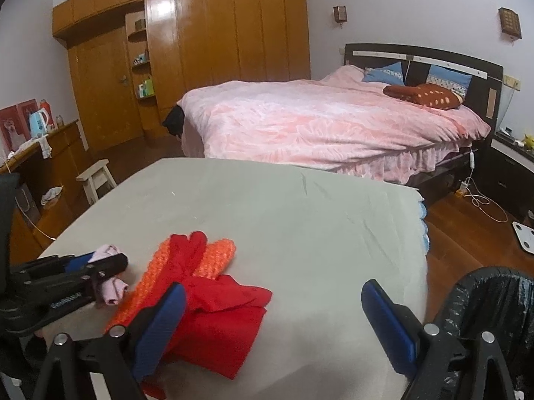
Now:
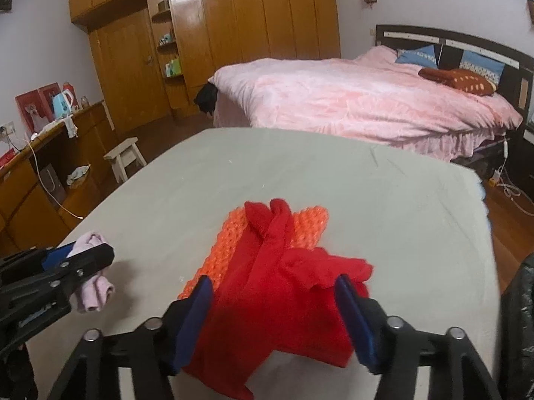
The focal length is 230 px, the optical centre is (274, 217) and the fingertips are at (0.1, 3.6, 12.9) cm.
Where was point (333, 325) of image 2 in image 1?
[220, 343]
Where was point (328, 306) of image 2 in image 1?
[214, 325]
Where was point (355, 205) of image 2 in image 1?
[271, 234]
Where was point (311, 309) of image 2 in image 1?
[202, 329]
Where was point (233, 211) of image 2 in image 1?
[163, 242]
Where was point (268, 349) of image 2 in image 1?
[173, 359]
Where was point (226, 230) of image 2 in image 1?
[155, 259]
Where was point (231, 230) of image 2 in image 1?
[159, 259]
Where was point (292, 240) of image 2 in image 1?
[196, 270]
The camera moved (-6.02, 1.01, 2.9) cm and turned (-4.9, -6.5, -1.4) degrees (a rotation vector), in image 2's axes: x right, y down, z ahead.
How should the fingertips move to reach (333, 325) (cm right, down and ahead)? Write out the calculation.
In image 1: (220, 343)
Lens distortion: too large to triangulate
Estimated depth: about 12.6 cm
Right of the camera: about 3.6 cm
Down from the camera: about 6.5 cm
From the fingertips = (right, down, depth) - fingertips = (3.6, 6.5, 12.6) - (0.1, 3.6, 12.9) = (3.5, 2.9, -0.3) cm
If I closed now, would that point be between the fingertips? no
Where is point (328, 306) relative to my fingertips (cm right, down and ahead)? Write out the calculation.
In image 1: (214, 325)
Lens distortion: too large to triangulate
Estimated depth: about 13.1 cm
Right of the camera: about 3.3 cm
Down from the camera: about 5.4 cm
From the fingertips = (right, down, depth) - fingertips = (3.3, 5.4, 13.1) - (0.1, 3.6, 12.9) = (3.2, 1.8, 0.2) cm
If I closed now, would that point be between the fingertips? maybe
